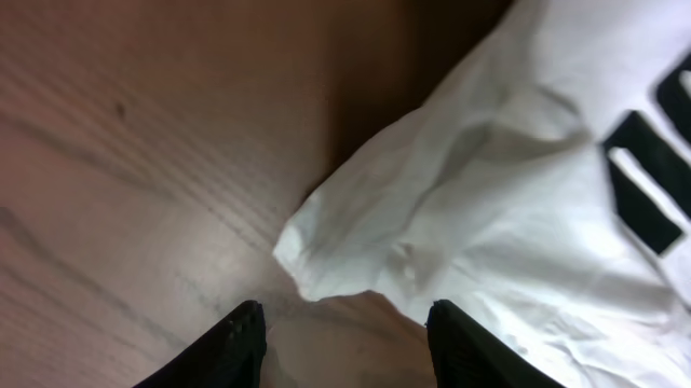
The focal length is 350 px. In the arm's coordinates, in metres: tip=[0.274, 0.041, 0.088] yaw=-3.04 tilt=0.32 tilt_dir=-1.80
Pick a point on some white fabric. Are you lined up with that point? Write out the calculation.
White fabric: pixel (461, 216)
Spot straight below the gripper: (329, 244)
Offset right in the picture ≈ 0.067 m
Offset up in the picture ≈ 0.010 m
Picture right, in the arm's axes = (cos(yaw), sin(yaw)) = (cos(-3.04), sin(-3.04)) = (-0.995, -0.101)
Picture up, in the arm's axes = (-sin(yaw), cos(yaw)) = (0.101, -0.995)
Move = offset right · picture right + offset up · picture up = 0.067 · (-0.995, -0.101) + 0.010 · (0.101, -0.995) = (-0.066, -0.017) m
Goal = tip + move = (0.274, 0.041) + (-0.066, -0.017) = (0.208, 0.024) m
Length of the move = √((-0.066)² + (-0.017)²) = 0.068 m
Lined up (within 0.02 m)? 0.068 ≥ 0.02, so no
